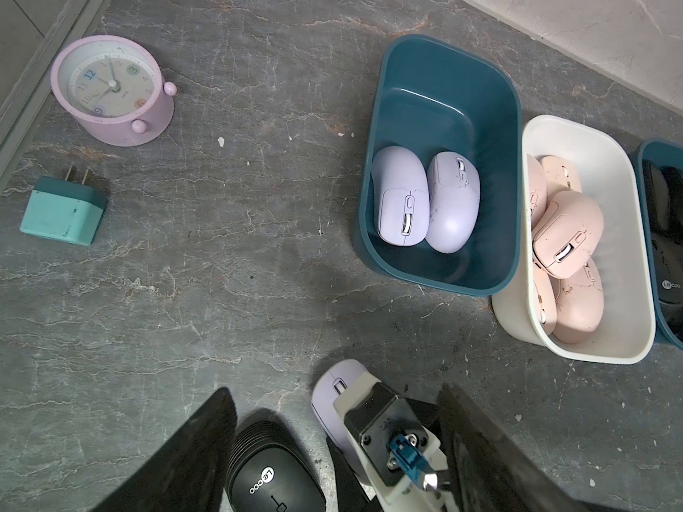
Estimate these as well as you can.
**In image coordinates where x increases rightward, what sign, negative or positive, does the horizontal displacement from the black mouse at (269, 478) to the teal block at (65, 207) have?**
negative

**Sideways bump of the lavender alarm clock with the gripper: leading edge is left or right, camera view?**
left

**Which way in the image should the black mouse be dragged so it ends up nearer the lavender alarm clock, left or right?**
left

